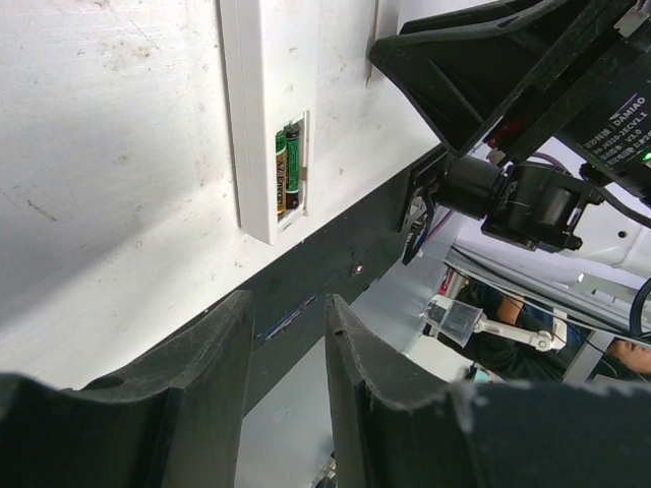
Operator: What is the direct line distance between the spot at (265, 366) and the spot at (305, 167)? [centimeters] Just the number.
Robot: 17
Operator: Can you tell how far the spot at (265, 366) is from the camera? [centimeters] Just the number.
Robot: 31
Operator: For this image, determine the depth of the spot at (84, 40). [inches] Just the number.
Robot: 5
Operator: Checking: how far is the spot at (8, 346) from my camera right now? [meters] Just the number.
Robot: 0.13
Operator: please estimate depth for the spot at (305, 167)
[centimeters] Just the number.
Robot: 21
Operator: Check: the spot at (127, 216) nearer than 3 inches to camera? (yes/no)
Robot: no
